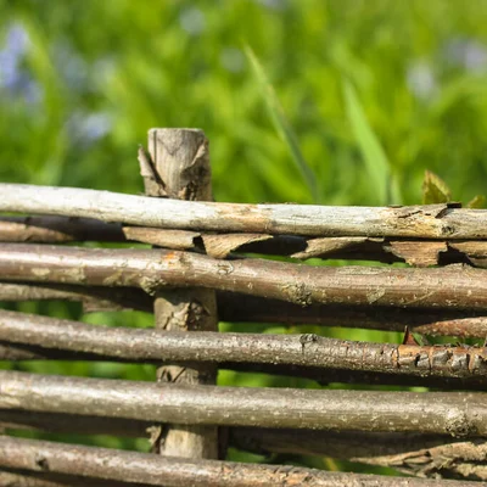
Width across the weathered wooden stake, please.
Looks like 38 millimetres.
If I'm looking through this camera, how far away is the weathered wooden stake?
The depth is 878 millimetres.
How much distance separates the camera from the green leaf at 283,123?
The green leaf at 283,123 sits about 990 millimetres away.
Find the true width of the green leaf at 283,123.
Best guess: 10 millimetres.
